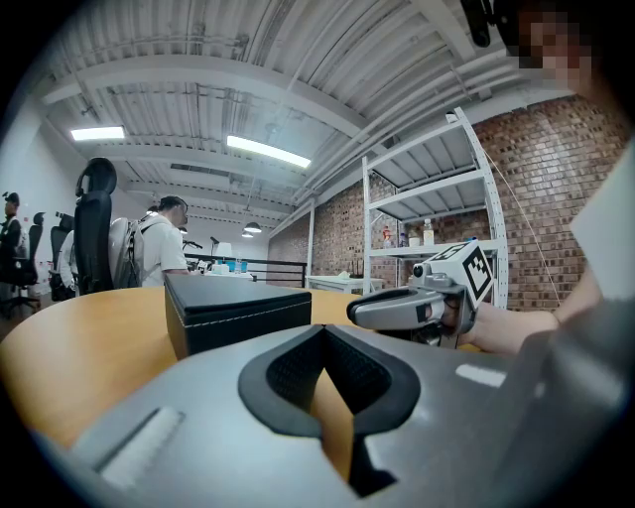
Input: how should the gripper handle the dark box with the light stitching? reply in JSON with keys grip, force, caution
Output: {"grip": "close the jaws on opposite sides of the box", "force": "gentle but firm", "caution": "avoid scratching or denting the stitched covering"}
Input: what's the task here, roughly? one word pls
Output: Manipulation
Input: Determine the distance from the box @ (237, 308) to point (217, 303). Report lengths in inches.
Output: 0.8
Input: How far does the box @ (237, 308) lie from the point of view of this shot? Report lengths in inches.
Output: 5.5
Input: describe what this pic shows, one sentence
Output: A wide-angle gripper view of a round wooden table with a dark stitched box and a second hand-held gripper carrying a black-and-white marker, in a workspace with a brick wall, metal shelving and people in the background.
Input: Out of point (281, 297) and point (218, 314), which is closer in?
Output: point (218, 314)
